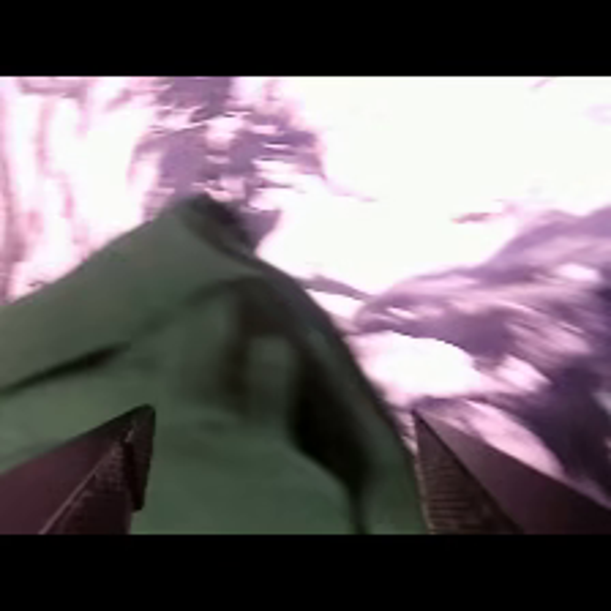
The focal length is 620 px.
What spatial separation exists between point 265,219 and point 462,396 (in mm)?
87

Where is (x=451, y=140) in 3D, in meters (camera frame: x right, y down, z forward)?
(0.050, -0.053, 0.168)

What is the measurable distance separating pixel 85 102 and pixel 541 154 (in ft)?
0.517

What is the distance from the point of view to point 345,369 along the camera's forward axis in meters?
0.221

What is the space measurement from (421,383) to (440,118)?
8.5cm

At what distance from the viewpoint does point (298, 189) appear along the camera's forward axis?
199 millimetres

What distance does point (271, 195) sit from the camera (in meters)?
0.206

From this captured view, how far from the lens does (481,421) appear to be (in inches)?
8.00

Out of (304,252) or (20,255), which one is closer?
(304,252)

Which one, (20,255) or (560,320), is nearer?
(560,320)

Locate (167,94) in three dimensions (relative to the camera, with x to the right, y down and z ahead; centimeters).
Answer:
(-3.3, -8.2, 20.8)

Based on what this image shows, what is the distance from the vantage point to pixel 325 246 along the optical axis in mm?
204

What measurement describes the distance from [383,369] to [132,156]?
11.9 centimetres

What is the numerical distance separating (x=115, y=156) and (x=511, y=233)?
144 millimetres

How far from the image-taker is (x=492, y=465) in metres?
0.091

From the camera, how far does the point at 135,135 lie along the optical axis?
8.82 inches

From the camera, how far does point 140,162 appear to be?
229 millimetres

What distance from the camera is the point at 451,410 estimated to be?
8.15 inches

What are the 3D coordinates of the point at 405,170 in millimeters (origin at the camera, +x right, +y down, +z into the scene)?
(40, -48, 178)

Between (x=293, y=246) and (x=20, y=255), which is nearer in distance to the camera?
(x=293, y=246)
